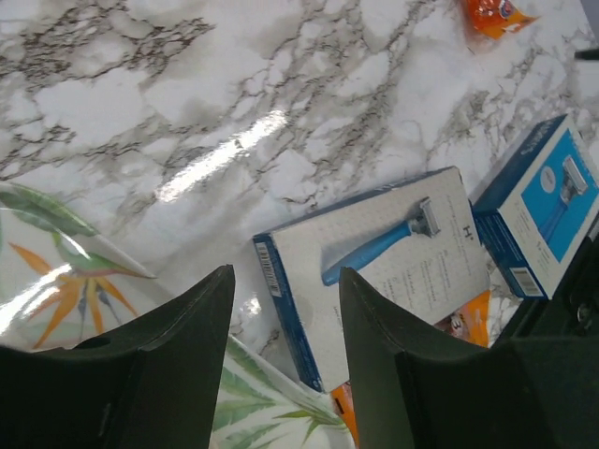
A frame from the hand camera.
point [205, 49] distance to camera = 255 mm.
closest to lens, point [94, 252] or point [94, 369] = Point [94, 369].
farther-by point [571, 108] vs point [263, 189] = 222 mm.
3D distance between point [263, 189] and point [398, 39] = 209 mm.
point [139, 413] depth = 63 mm.
